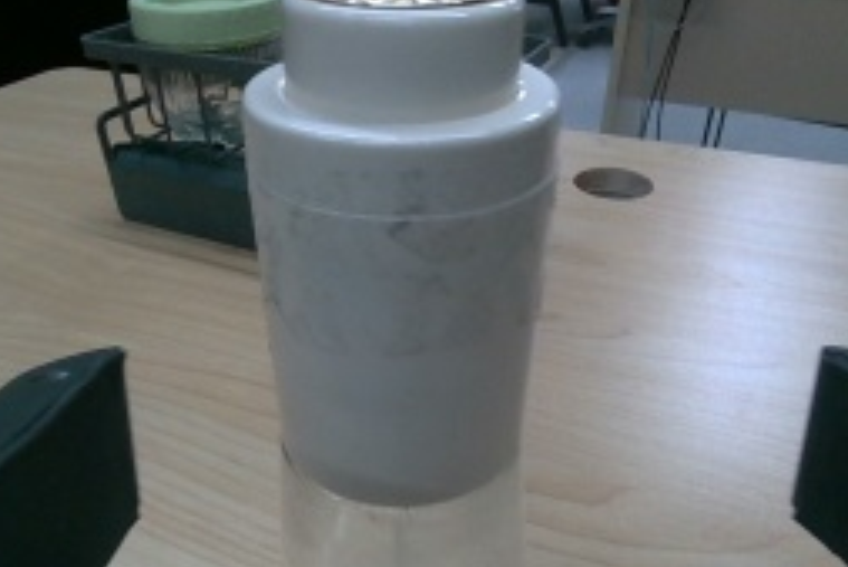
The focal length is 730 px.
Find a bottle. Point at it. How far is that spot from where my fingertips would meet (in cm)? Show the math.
Where the fingertips would meet: pixel (461, 371), depth ≈ 11.2 cm
Bottle: pixel (397, 115), depth ≈ 8.8 cm
Forward = object depth − fingertip depth = 8.8 − 11.2 = -2.4 cm
Right of the fingertips ≈ -1.0 cm
Down from the fingertips ≈ -3.2 cm
Total distance = √(forward² + right² + down²) = √((-2.4)² + (-1.0)² + (-3.2)²) = 4.1 cm
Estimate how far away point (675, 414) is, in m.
0.28
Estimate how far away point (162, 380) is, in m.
0.31
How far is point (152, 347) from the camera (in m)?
0.33
